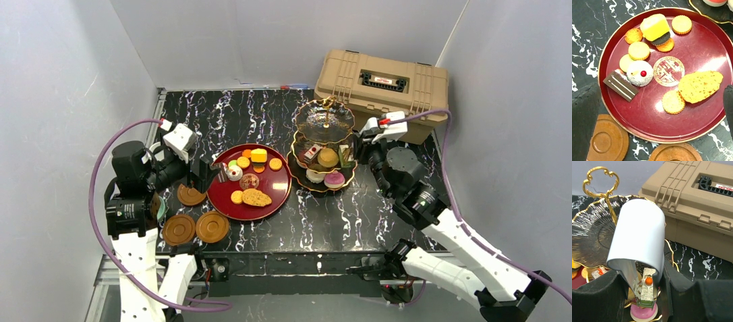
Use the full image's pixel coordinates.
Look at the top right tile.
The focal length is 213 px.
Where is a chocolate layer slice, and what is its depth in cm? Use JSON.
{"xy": [619, 84], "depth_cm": 43.5}
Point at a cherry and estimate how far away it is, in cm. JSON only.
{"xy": [642, 73], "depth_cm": 42.8}
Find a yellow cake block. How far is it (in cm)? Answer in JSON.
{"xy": [655, 27], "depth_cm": 46.0}
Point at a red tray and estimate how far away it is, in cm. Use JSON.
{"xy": [705, 50], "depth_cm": 48.5}
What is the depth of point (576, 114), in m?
0.11
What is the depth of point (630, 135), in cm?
43.2
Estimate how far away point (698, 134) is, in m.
0.40
